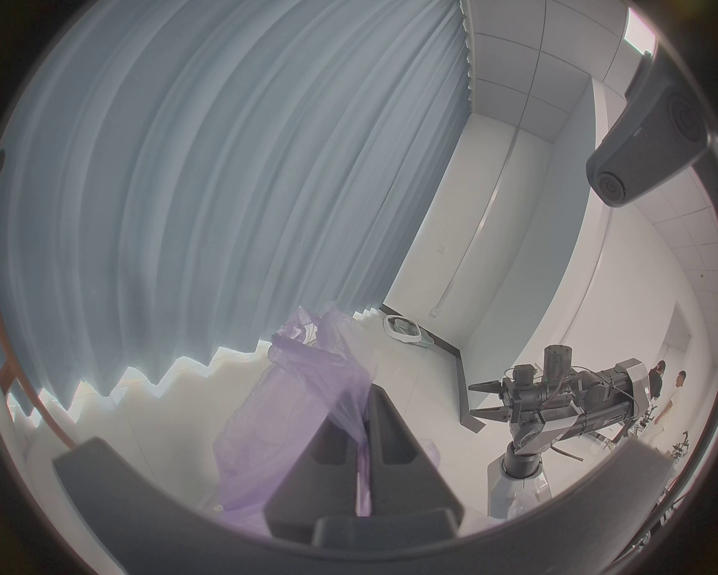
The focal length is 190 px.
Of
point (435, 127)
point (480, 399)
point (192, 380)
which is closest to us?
point (192, 380)

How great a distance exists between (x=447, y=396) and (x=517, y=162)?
8.120 feet

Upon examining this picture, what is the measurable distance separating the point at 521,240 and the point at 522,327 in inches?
48.42

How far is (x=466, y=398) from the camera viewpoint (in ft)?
3.760

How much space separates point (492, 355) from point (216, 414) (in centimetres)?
161.0

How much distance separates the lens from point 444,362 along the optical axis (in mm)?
1768

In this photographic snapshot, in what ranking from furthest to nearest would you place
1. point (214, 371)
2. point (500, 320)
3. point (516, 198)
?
point (516, 198), point (500, 320), point (214, 371)

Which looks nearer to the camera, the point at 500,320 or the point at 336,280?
the point at 336,280

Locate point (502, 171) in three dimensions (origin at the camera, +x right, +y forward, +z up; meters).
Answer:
(1.593, 1.629, 1.294)

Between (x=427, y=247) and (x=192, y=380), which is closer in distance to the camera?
(x=192, y=380)

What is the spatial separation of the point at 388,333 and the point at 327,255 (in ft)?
3.624

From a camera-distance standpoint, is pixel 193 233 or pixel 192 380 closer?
pixel 193 233

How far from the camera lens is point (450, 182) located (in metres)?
1.881

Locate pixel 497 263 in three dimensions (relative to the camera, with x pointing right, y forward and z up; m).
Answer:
(1.485, 1.797, 0.262)

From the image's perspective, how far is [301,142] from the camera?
56.1 centimetres

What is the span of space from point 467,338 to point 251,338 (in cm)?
213.2

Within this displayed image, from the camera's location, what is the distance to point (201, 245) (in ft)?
1.607

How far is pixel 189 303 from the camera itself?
0.533 m

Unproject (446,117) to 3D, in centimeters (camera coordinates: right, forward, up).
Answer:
(73.8, 120.2, 142.5)

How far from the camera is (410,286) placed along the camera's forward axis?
221.3 cm

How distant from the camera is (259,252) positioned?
2.199 feet

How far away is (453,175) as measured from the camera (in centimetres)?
185.1

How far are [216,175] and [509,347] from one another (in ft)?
5.356
